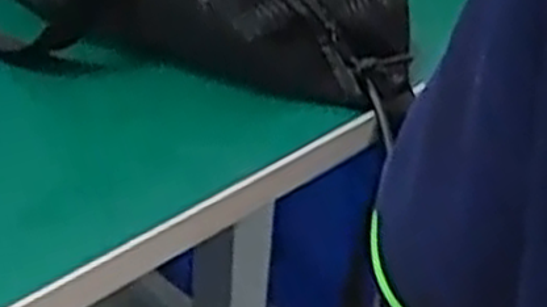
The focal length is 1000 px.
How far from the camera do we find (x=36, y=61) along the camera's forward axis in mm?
525

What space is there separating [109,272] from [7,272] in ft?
1.059

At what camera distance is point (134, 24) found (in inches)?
20.38

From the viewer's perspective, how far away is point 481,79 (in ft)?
1.034

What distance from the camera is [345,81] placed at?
500 millimetres

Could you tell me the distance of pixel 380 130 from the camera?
20.18 inches

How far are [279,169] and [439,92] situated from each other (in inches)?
5.22

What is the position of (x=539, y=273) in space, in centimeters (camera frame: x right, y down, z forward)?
(7.9, 3.6, 30.3)

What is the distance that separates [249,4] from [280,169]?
86 millimetres

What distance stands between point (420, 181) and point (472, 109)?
43mm

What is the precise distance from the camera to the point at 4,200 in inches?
25.53

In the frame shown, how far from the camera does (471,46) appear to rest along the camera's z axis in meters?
0.323

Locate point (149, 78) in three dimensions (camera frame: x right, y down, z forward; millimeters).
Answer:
(-67, -41, 536)

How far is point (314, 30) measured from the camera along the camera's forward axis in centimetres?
49.7

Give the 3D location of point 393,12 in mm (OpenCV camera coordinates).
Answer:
(63, -75, 533)

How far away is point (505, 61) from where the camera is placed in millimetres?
299
